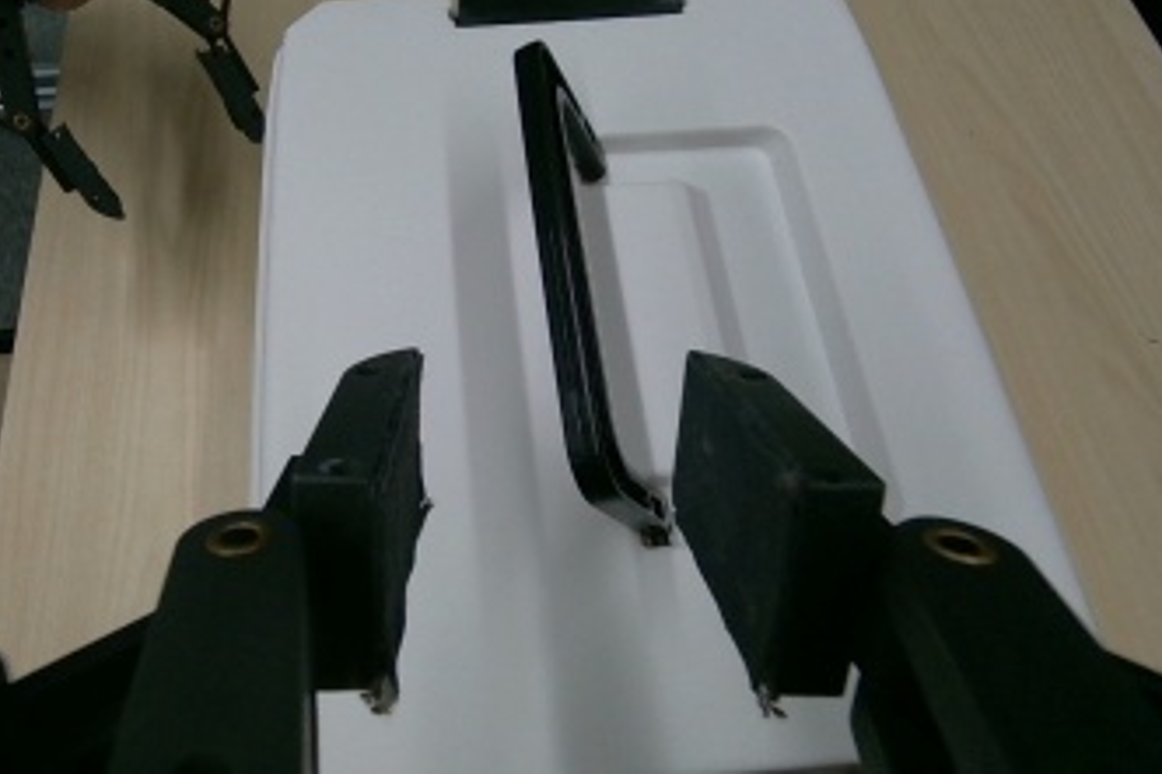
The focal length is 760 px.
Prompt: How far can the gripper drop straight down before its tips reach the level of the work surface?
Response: 205 millimeters

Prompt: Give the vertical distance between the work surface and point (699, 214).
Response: 140 millimeters

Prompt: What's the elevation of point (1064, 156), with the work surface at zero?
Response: 0 millimeters

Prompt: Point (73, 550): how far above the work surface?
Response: 0 millimeters

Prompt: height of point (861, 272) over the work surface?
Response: 145 millimeters

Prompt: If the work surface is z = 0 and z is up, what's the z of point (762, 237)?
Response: 140 millimeters

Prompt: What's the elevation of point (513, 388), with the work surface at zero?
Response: 146 millimeters

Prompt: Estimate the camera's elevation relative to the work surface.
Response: 310 millimeters

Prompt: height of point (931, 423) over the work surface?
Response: 145 millimeters

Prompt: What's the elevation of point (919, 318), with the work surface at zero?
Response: 145 millimeters

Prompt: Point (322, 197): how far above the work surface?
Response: 144 millimeters

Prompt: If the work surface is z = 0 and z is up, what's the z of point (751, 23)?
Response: 146 millimeters

